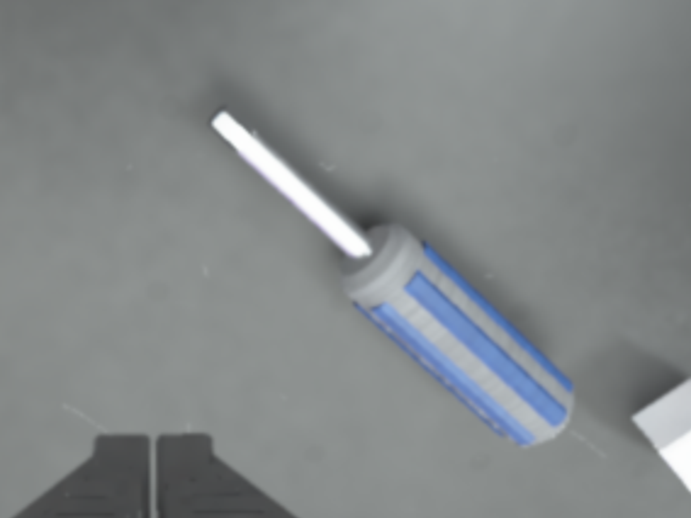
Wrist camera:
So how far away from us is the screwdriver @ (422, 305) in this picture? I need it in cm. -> roughly 25.5 cm
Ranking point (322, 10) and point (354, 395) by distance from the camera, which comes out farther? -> point (354, 395)
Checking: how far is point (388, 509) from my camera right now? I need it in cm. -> roughly 31.1 cm
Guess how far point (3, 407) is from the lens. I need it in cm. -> roughly 27.1 cm
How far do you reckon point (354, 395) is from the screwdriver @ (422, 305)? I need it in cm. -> roughly 5.0 cm
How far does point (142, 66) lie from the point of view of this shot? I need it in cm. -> roughly 24.1 cm
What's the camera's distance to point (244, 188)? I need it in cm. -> roughly 25.9 cm
